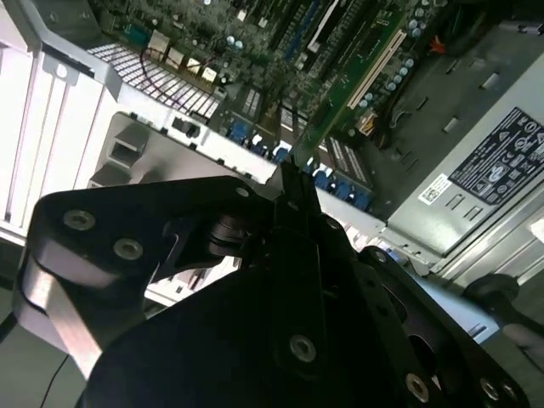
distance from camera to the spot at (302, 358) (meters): 0.064
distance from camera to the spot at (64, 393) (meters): 1.572
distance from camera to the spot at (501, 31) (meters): 0.255
